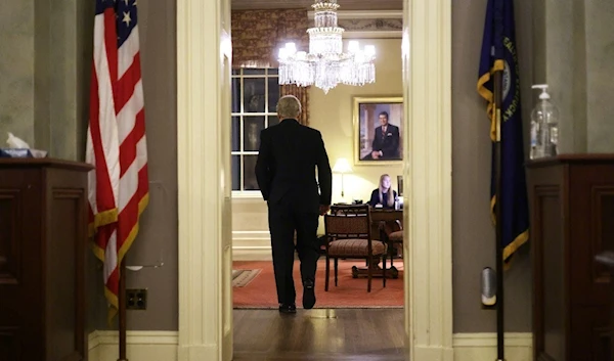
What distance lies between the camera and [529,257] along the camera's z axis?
3.86 m

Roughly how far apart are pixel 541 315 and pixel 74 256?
213 centimetres

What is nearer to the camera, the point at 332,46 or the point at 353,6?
the point at 332,46

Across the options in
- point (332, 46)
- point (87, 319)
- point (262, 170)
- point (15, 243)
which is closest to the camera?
point (15, 243)

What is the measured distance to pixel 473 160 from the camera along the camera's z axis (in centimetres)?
392

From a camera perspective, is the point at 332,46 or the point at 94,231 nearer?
the point at 94,231

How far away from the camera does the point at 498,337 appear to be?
147 inches

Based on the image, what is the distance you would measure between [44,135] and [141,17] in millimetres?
844

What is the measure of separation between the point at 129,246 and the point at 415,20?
1916 millimetres

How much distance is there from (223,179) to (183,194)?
0.25 m

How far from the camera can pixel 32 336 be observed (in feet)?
9.18

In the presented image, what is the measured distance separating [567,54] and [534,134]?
49cm

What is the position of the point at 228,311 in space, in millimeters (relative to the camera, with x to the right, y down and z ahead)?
(-452, 756, 4227)

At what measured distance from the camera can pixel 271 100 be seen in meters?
10.5

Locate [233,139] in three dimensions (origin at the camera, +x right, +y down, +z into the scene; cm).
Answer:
(-105, -59, 1052)

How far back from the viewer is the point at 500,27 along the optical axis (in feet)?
12.2

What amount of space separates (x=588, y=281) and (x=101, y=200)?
7.52 ft

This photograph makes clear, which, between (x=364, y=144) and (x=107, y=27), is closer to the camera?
(x=107, y=27)

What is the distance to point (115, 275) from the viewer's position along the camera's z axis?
373 centimetres

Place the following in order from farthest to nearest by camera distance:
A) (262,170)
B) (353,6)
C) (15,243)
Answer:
1. (353,6)
2. (262,170)
3. (15,243)

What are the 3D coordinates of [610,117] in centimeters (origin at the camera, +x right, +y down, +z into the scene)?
(145, -30, 349)

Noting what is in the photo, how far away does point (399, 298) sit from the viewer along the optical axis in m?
6.59

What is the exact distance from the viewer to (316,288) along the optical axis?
24.0 feet
